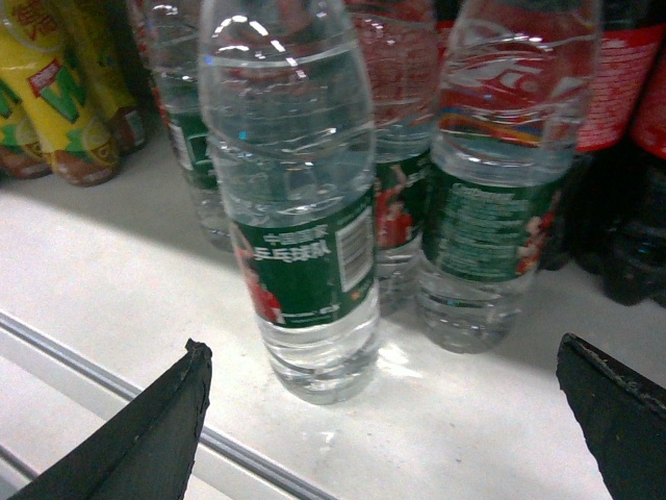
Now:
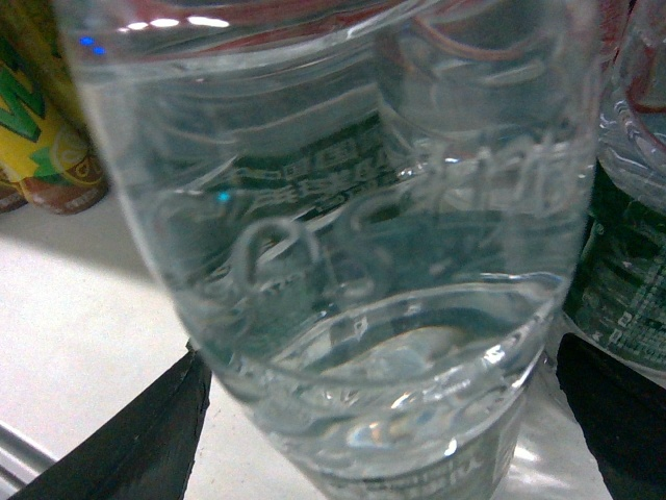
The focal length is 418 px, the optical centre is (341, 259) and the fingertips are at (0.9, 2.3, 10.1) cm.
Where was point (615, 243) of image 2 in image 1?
[440, 198]
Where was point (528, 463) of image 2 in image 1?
[398, 363]
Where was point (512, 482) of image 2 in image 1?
[385, 373]
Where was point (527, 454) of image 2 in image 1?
[399, 358]
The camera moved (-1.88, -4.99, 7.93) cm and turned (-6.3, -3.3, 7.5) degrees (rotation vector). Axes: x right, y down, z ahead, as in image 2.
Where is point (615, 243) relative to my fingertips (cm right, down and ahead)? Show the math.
In image 1: (440, 198)
Lens distortion: small
With the camera's turn undone = (440, 198) rotated by (6.3, 3.3, -7.5) degrees = (456, 134)
Shift in x = 456 - 615 = -159 px
Pixels from centre = 456 - 341 = 115 px
Depth = (focal length * move right - pixels from centre * move ahead) / shift = (418 * (-1.88) - 115 * 7.93) / (-159) = (-785.84 - 911.95) / (-159) = -1697.79 / (-159) = 10.7 cm
Right of the camera = (x - centre x) * depth / focal length = (615 - 341) * 10.7 / 418 = 7.0 cm
Down from the camera = (y - centre y) * depth / focal length = (243 - 259) * 10.7 / 418 = -0.4 cm
From the fingertips = (right, down, depth) - fingertips = (7.0, -0.4, 10.7) - (0.9, 2.3, 10.1) = (6.1, -2.7, 0.6) cm
Between the fingers? no
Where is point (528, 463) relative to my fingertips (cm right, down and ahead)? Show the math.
In image 1: (398, 363)
Lens distortion: small
With the camera's turn undone = (398, 363) rotated by (6.3, 3.3, -7.5) degrees = (431, 306)
Shift in y = 306 - 463 = -157 px
Pixels from centre = 306 - 259 = 47 px
Depth = (focal length * move down - pixels from centre * move ahead) / shift = (418 * (-4.99) - 47 * 7.93) / (-157) = (-2085.82 - 372.71) / (-157) = -2458.53 / (-157) = 15.7 cm
Right of the camera = (x - centre x) * depth / focal length = (528 - 341) * 15.7 / 418 = 7.0 cm
Down from the camera = (y - centre y) * depth / focal length = (463 - 259) * 15.7 / 418 = 7.7 cm
From the fingertips = (right, down, depth) - fingertips = (7.0, 7.7, 15.7) - (0.9, 2.3, 10.1) = (6.1, 5.4, 5.6) cm
Between the fingers? no
